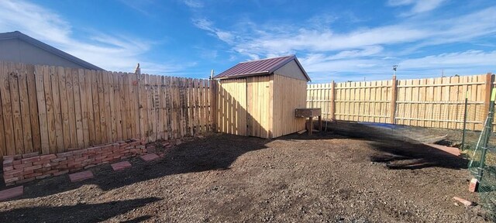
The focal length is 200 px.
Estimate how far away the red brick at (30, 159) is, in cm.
350.0
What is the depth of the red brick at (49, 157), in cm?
366.4
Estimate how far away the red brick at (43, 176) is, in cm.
358.2
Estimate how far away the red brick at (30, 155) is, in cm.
371.7
